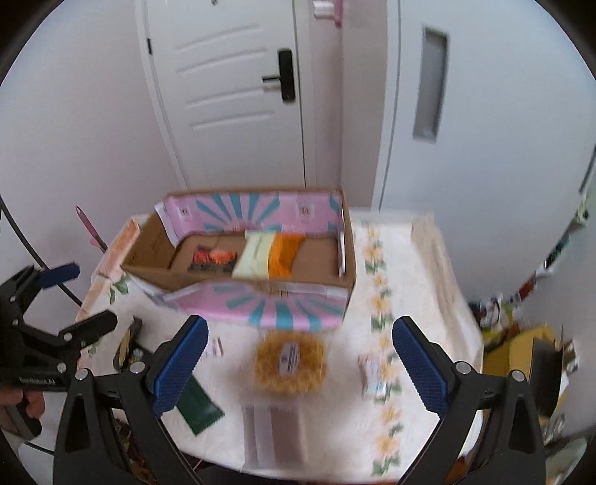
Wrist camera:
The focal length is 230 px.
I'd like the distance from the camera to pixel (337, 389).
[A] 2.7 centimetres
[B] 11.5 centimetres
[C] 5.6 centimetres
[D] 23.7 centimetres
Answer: D
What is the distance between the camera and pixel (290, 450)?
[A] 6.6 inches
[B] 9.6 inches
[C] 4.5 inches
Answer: A
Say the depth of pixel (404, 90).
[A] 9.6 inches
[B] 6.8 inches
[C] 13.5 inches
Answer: A
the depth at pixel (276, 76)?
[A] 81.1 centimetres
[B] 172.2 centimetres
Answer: A
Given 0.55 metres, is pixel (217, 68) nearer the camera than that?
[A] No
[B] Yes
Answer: A
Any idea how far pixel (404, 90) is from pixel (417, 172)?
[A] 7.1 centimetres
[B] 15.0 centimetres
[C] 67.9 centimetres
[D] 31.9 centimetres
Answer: B
